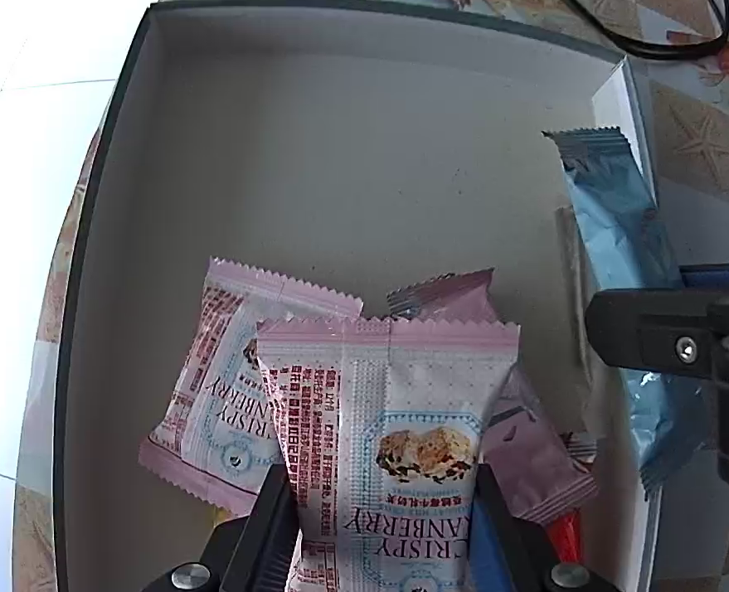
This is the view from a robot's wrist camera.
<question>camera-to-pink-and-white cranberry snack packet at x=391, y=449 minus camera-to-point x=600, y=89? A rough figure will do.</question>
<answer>About -11 cm.</answer>
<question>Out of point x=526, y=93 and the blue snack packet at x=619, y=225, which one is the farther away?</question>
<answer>Point x=526, y=93.</answer>
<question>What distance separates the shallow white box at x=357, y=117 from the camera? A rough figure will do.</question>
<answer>About 20 cm.</answer>
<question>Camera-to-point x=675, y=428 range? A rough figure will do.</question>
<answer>About 11 cm.</answer>
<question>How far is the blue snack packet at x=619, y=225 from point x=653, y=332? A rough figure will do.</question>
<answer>About 3 cm.</answer>
